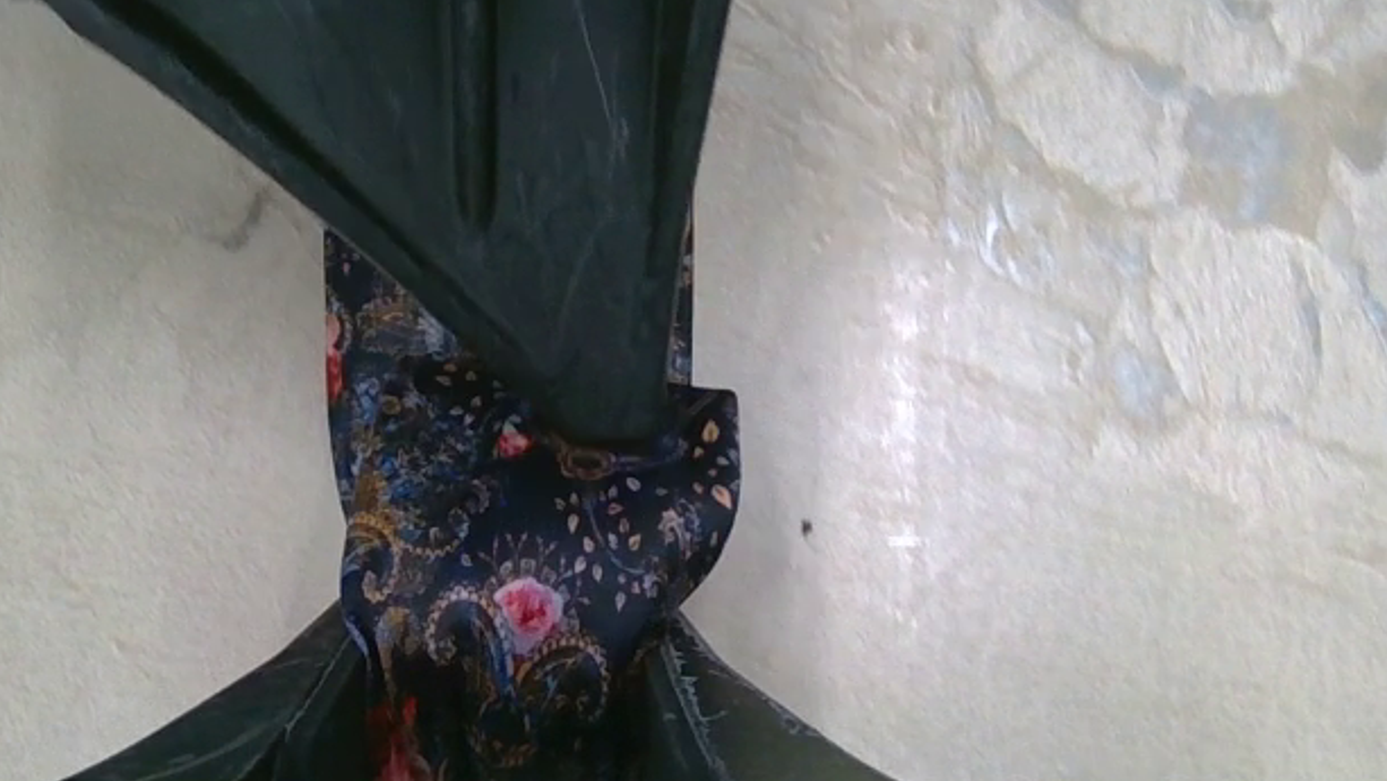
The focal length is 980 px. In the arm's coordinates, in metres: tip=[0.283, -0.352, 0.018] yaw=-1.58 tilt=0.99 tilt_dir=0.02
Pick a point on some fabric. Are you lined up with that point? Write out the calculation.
Fabric: pixel (530, 548)
Spot straight below the gripper: (517, 599)
Error right in the picture ~ 0.004 m
Error up in the picture ~ 0.006 m
Picture right, in the arm's axes = (cos(yaw), sin(yaw)) = (cos(-1.58), sin(-1.58)) = (-0.009, -1.000)
Picture up, in the arm's axes = (-sin(yaw), cos(yaw)) = (1.000, -0.009)
Move = error right * picture right + error up * picture up = 0.004 * (-0.009, -1.000) + 0.006 * (1.000, -0.009) = (0.006, -0.004) m
Target = tip + move = (0.283, -0.352) + (0.006, -0.004) = (0.289, -0.356) m
Length of the move = sqrt(0.006**2 + (-0.004)**2) = 0.007 m
Lined up (within 0.02 m)? 0.007 < 0.02, so yes
